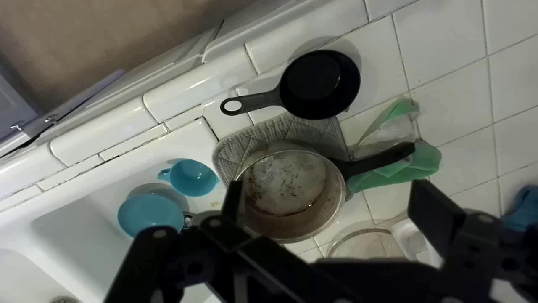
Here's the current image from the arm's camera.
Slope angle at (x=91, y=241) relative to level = 87°
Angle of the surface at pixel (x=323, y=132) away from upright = 88°
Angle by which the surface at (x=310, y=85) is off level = 2°
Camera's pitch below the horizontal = 61°
